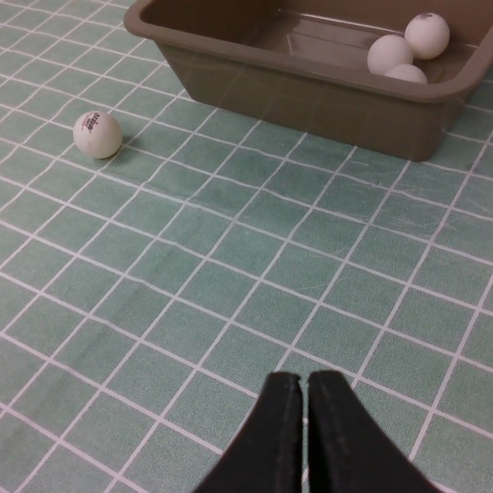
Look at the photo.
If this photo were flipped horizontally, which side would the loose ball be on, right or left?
Right.
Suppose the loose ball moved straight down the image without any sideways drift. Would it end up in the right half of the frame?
No.
